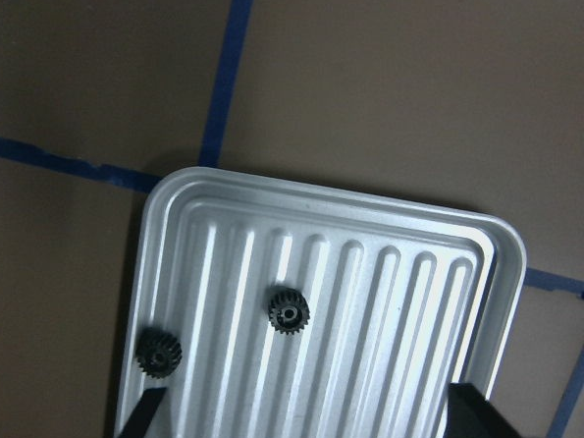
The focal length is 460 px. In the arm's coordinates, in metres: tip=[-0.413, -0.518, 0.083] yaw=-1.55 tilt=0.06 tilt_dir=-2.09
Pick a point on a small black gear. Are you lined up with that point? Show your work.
Small black gear: pixel (288, 309)
Going straight down, the gripper lands at: (287, 321)
Offset right in the image ≈ 0.000 m
Offset up in the image ≈ 0.006 m
Image right, in the arm's axes = (cos(yaw), sin(yaw)) = (cos(-1.55), sin(-1.55)) = (0.021, -1.000)
Image up, in the arm's axes = (-sin(yaw), cos(yaw)) = (1.000, 0.021)
Move = offset right * image right + offset up * image up = 0.000 * (0.021, -1.000) + 0.006 * (1.000, 0.021) = (0.006, 0.000) m
Target = tip + move = (-0.413, -0.518) + (0.006, 0.000) = (-0.407, -0.518) m
Length of the move = sqrt(0.006^2 + 0.000^2) = 0.006 m
Lined up (within 0.02 m)? 0.006 < 0.02, so yes
